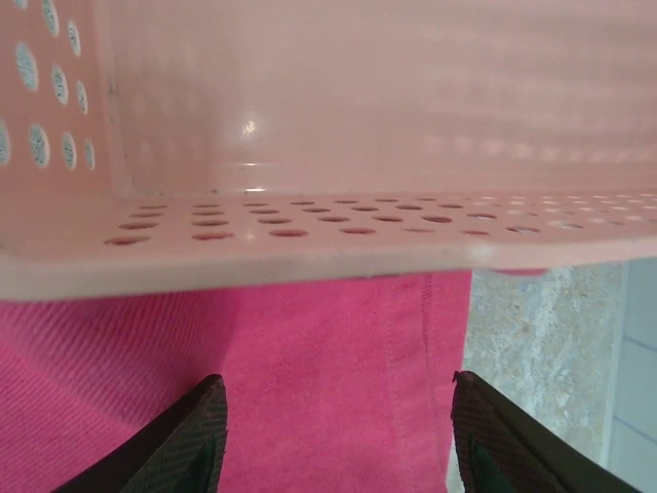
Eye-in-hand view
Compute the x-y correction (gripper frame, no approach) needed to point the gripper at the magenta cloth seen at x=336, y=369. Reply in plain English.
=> It's 1mm left and 47mm down.
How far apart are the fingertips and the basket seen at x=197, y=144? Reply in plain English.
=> The basket is 95mm away.
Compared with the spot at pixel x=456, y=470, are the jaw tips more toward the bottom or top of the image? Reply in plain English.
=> The jaw tips are nearer the top of the image than the spot at pixel x=456, y=470.
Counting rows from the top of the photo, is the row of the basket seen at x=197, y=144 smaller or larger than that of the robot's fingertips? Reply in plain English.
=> The row number is smaller for the basket seen at x=197, y=144.
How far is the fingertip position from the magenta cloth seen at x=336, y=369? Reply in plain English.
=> The gap is 76mm.
